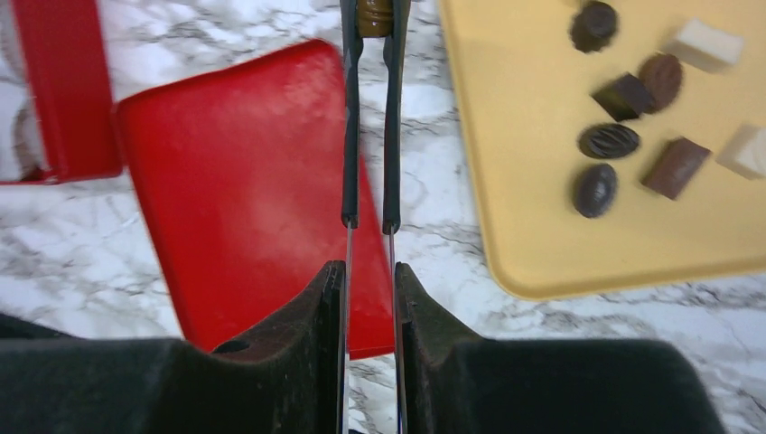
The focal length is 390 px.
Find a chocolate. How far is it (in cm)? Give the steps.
Pixel: (685, 155)
Edge pixels: (661, 156), (691, 178)
Size in the image = √((691 - 661)² + (178 - 156)²) = 37 px
Physical size ≈ 2.3 cm
Distance = focal length × physical size / size in the image = 390 × 2.3 / 37 = 24.2 cm
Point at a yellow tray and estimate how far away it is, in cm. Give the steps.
Pixel: (559, 255)
Edge pixels: (602, 51), (602, 291)
Size in the image = 291 - 51 = 240 px
Physical size ≈ 16.5 cm
Distance = focal length × physical size / size in the image = 390 × 16.5 / 240 = 26.8 cm
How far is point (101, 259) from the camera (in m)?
0.367
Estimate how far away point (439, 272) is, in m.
0.309
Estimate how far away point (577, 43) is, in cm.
25.3
